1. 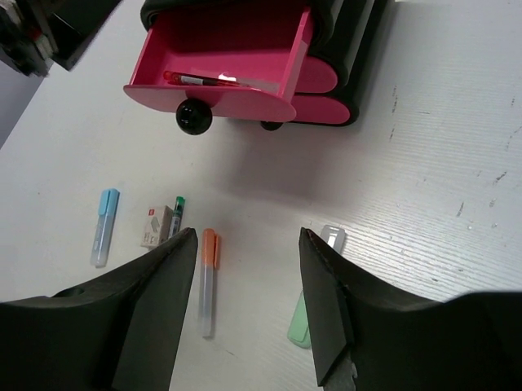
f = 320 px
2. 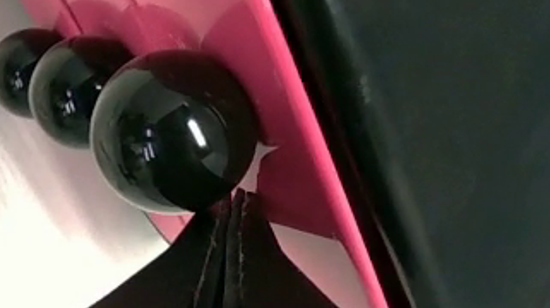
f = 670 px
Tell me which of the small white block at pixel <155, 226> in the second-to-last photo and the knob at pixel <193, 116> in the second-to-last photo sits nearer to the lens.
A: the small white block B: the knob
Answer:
B
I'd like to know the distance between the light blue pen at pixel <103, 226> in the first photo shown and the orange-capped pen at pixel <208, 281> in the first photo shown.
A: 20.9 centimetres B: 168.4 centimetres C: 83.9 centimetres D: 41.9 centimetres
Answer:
A
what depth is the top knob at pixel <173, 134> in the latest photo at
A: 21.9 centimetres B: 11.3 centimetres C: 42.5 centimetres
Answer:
B
